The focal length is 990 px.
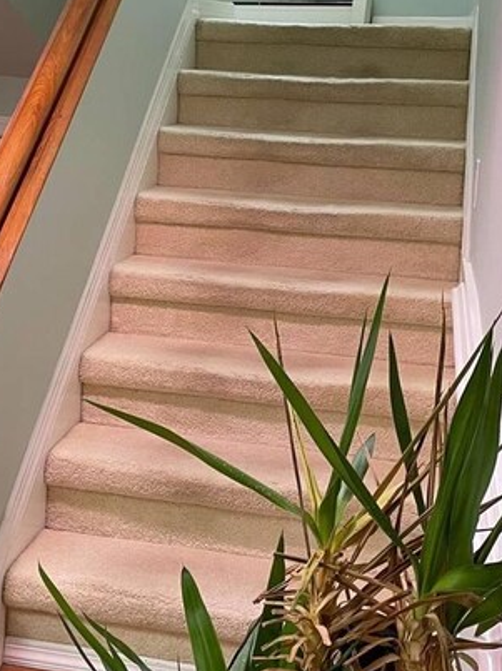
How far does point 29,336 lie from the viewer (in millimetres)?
2242

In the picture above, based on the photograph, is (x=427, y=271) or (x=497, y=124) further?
(x=427, y=271)

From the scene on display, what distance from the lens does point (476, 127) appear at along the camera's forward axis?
2.78 metres

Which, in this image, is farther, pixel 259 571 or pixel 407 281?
pixel 407 281

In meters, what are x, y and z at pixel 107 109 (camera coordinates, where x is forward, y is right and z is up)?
(2.67, -0.40, 0.62)

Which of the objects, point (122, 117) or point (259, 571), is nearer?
point (259, 571)

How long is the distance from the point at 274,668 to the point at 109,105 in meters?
1.98

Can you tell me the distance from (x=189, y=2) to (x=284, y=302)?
1.40 meters

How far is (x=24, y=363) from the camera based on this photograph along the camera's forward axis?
2.22m

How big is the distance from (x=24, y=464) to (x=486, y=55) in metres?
1.59

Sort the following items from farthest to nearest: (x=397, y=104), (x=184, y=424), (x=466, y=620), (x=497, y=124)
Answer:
(x=397, y=104) > (x=184, y=424) > (x=497, y=124) > (x=466, y=620)

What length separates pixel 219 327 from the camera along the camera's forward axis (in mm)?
2720

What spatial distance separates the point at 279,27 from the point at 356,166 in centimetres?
74

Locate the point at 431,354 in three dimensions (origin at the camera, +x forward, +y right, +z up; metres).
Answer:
(2.64, 0.47, -0.05)

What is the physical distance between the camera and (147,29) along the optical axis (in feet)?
9.86

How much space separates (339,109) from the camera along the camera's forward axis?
128 inches

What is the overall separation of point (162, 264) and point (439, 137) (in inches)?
40.6

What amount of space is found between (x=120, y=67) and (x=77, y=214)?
539 mm

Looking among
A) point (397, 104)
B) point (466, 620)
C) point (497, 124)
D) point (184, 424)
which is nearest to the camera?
point (466, 620)

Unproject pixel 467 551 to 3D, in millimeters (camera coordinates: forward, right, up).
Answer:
(968, 202, -200)

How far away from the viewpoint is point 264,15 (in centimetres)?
484

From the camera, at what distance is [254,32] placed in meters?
3.46

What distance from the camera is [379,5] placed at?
4.63 meters
